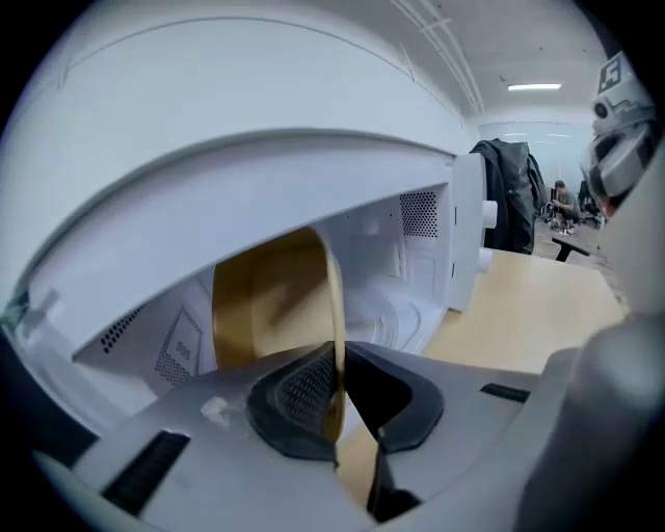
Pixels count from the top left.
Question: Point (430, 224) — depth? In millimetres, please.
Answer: Somewhere near 172 mm.

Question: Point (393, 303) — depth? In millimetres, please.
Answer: Somewhere near 221 mm.

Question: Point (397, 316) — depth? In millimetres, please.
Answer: Somewhere near 198 mm.

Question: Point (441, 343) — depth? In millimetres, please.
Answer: Somewhere near 174 mm.

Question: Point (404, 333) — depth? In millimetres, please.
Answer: Somewhere near 177 mm.

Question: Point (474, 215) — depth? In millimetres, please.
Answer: Somewhere near 154 mm.

